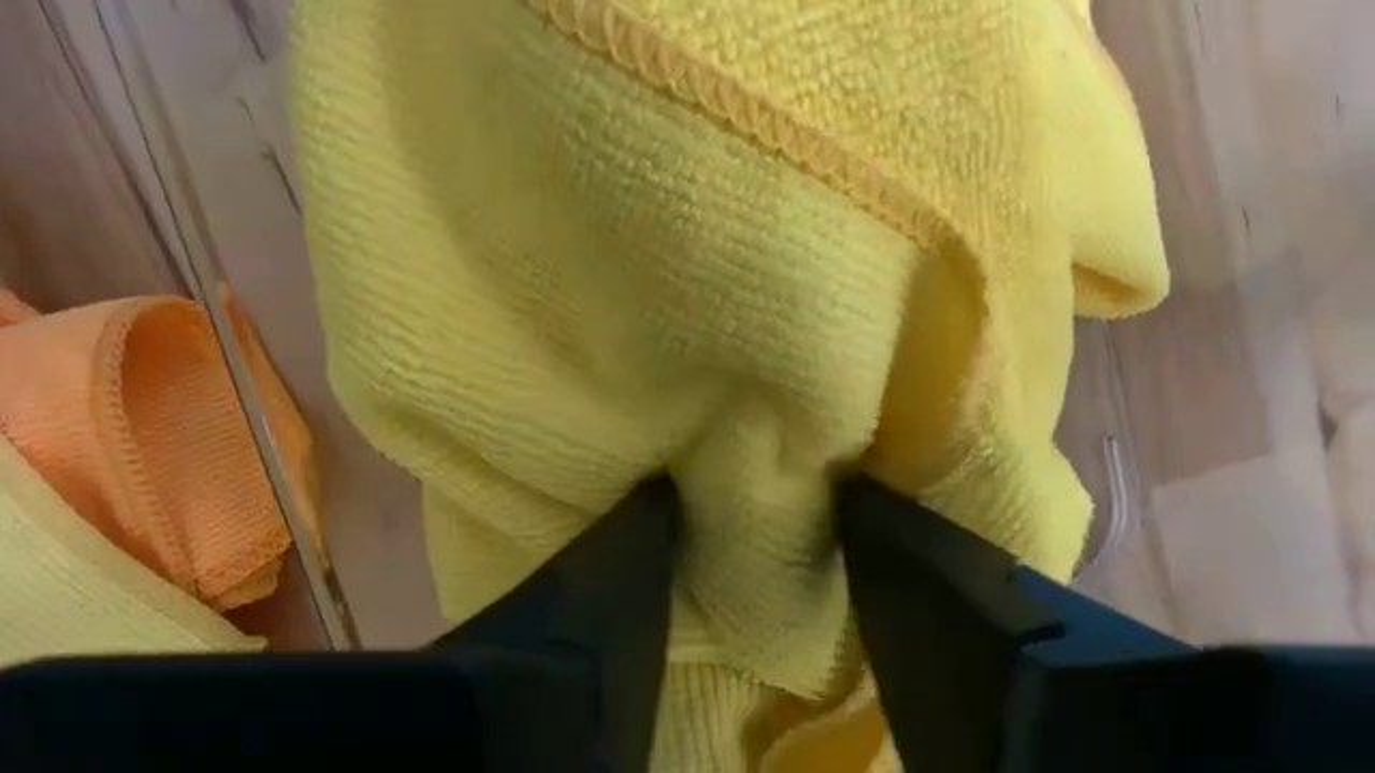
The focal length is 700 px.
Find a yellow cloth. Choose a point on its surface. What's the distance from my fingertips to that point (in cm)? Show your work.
Where the fingertips would meet: at (766, 505), depth ≈ 10.9 cm
Yellow cloth: at (718, 232), depth ≈ 8.3 cm
Forward = object depth - fingertip depth = 8.3 - 10.9 = -2.6 cm
Right of the fingertips ≈ -0.8 cm
Down from the fingertips ≈ -3.7 cm
Distance = sqrt(forward^2 + right^2 + down^2) = sqrt((-2.6)^2 + (-0.8)^2 + (-3.7)^2) = 4.6 cm
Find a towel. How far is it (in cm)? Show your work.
Location: (121, 417)
Edge pixels: (79, 307), (183, 589)
Size in the image = sqrt((183 - 79)^2 + (589 - 307)^2) = 301 px
Actual size ≈ 7.0 cm
Distance = focal length * actual size / size in the image = 700 * 7.0 / 301 = 16.3 cm
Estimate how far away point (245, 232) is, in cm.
17.5
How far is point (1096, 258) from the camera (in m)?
0.122
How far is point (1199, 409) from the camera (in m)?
0.180
